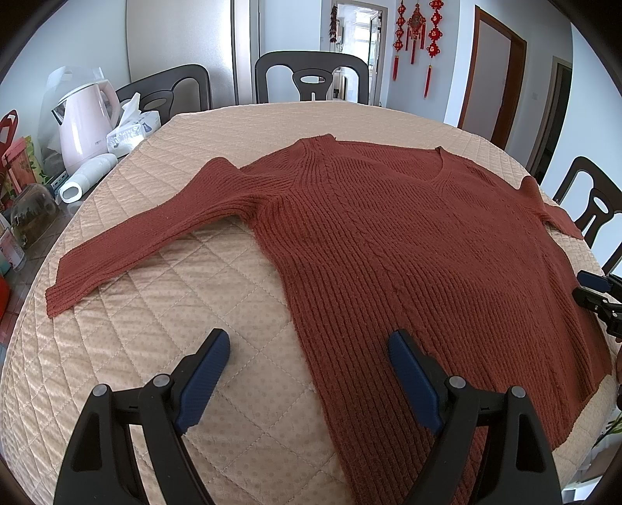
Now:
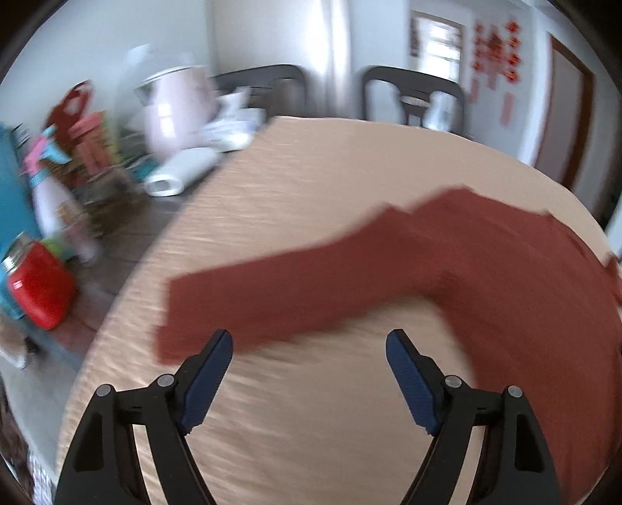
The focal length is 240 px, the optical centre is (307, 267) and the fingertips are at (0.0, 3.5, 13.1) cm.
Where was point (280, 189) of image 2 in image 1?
[156, 172]
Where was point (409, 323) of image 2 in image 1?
[219, 249]
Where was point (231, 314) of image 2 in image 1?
[93, 266]
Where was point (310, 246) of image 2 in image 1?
[156, 206]
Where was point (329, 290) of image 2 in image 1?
[151, 235]
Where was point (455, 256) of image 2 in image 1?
[275, 186]
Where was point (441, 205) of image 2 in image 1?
[284, 151]
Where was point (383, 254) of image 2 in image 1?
[200, 198]
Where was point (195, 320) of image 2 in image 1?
[72, 278]
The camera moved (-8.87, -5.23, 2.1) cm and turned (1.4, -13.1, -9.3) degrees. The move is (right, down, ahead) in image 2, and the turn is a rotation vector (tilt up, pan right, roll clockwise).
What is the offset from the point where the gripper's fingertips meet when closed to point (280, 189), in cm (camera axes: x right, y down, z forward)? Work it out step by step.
In image 1: (156, 172)
Lens distortion: too large to triangulate
Estimated depth ≈ 27.6 cm
Right of the camera ≈ -3.2 cm
Down from the camera ≈ -9.3 cm
Offset = (right, down, depth) - fingertips = (-3.2, -9.3, 27.6) - (0.0, 3.5, 13.1) = (-3.2, -12.8, 14.5) cm
Is that point where the fingertips would close? no
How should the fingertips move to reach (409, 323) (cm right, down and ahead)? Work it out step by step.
In image 1: (219, 249)
Lens distortion: too large to triangulate
Estimated depth ≈ 14.9 cm
Right of the camera ≈ 6.9 cm
Down from the camera ≈ 3.8 cm
Offset = (right, down, depth) - fingertips = (6.9, 3.8, 14.9) - (0.0, 3.5, 13.1) = (6.9, 0.3, 1.8) cm
Is that point where the fingertips would close? no
